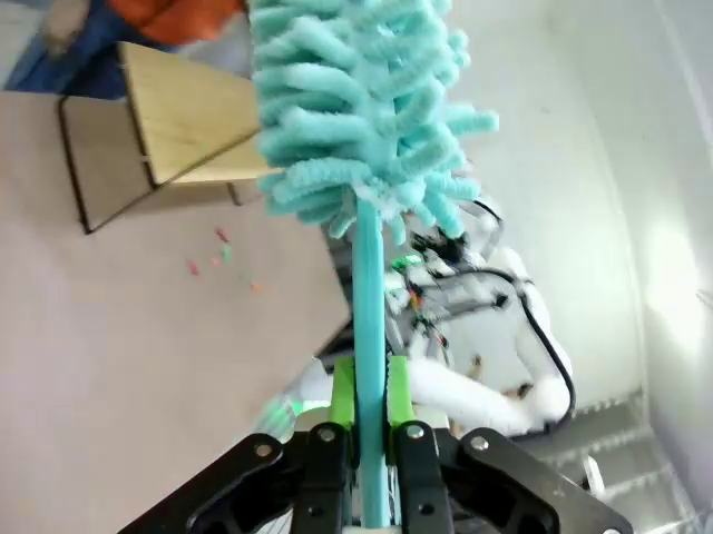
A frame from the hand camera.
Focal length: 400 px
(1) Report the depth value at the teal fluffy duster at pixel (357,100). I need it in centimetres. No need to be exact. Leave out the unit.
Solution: 11
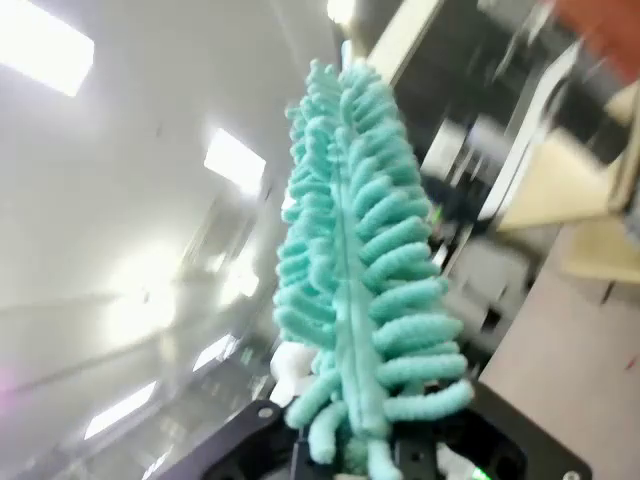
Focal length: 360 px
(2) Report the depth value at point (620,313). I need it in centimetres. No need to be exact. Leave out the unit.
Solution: 58
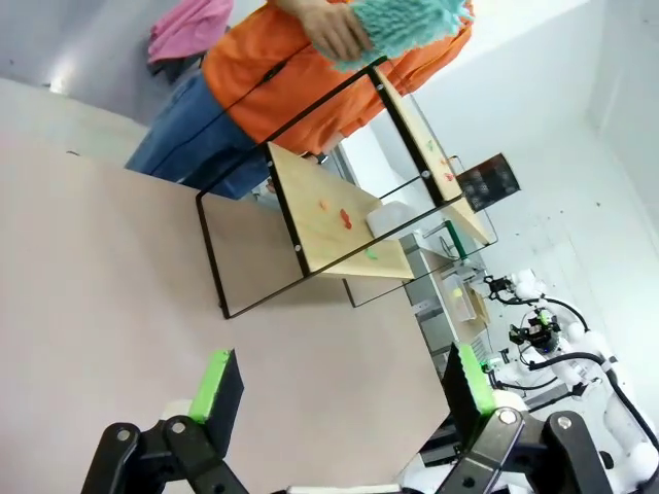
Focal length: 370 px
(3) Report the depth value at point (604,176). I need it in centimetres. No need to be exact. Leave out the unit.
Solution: 329
